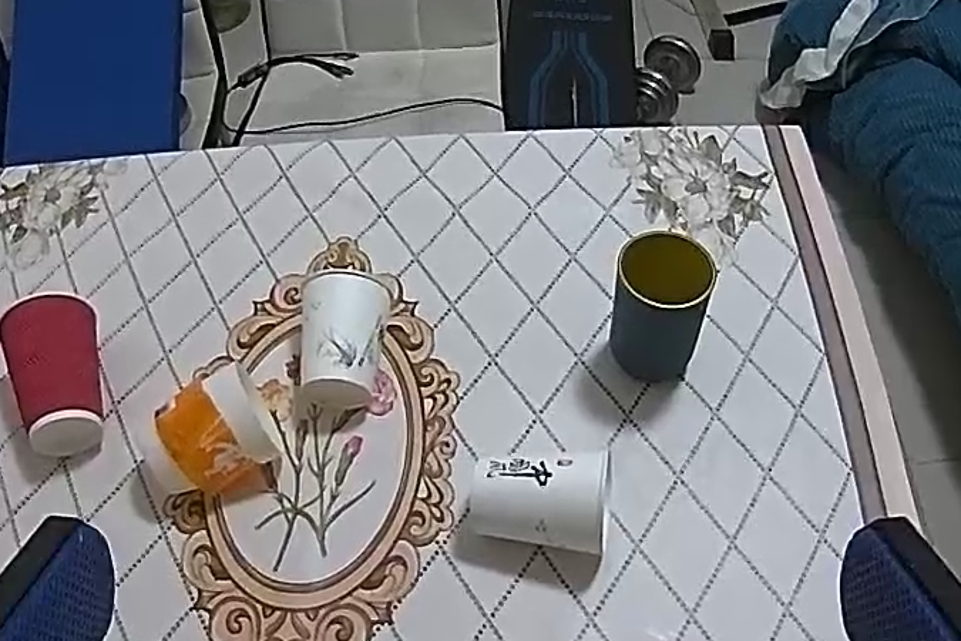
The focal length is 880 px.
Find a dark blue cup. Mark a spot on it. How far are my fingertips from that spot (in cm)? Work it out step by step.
Where the fingertips would meet: pixel (482, 514), depth ≈ 12.9 cm
Dark blue cup: pixel (664, 305), depth ≈ 63.7 cm
Ahead = object depth - fingertip depth = 63.7 - 12.9 = 50.8 cm
Right of the fingertips ≈ 13.8 cm
Down from the fingertips ≈ -1.2 cm
Total distance = √(ahead² + right² + down²) = √(50.8² + 13.8² + (-1.2)²) = 52.7 cm
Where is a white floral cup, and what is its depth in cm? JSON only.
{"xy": [339, 336], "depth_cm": 63.1}
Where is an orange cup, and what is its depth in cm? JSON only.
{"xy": [212, 429], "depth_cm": 57.1}
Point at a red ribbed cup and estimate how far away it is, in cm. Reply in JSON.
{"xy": [50, 375], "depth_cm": 60.6}
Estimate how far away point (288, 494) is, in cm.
61.1
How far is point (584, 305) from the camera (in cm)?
71.7
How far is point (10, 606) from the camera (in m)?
0.087
